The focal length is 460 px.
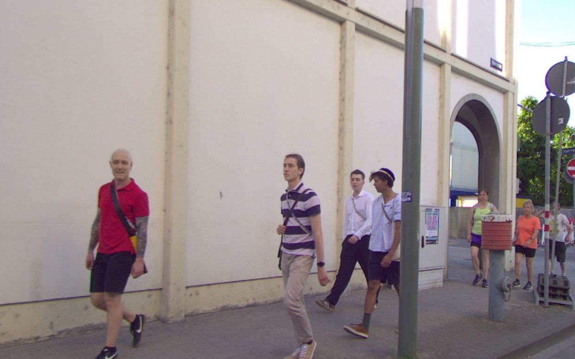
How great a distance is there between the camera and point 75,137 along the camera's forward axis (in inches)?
188

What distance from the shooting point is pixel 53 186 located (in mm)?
4620

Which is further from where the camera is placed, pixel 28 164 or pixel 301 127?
pixel 301 127

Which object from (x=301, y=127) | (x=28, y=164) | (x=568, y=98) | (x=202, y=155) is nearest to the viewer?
(x=28, y=164)

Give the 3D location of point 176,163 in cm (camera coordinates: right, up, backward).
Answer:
(-123, 17, -532)

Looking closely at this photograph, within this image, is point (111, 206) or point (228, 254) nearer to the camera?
point (111, 206)

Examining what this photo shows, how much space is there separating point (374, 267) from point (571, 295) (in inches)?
174

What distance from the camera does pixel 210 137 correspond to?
18.8ft

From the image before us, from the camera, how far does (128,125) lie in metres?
5.11

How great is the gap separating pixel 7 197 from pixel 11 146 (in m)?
0.45

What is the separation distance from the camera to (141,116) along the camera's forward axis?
5207mm

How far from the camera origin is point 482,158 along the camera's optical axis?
11179 millimetres

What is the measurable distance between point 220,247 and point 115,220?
1804 mm

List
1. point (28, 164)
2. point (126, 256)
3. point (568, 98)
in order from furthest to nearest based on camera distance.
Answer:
point (568, 98)
point (28, 164)
point (126, 256)

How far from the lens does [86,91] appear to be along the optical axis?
487 cm

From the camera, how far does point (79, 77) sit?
483 cm

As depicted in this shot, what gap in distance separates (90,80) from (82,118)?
39 cm

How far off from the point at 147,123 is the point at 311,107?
2.47 metres

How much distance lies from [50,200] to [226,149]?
2.06m

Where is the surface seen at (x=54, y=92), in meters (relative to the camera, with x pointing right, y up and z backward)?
(-2.23, 0.79, -4.67)

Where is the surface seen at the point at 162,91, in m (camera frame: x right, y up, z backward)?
(-1.39, 0.94, -5.36)

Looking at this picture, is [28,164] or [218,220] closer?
[28,164]

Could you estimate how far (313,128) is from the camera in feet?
22.3
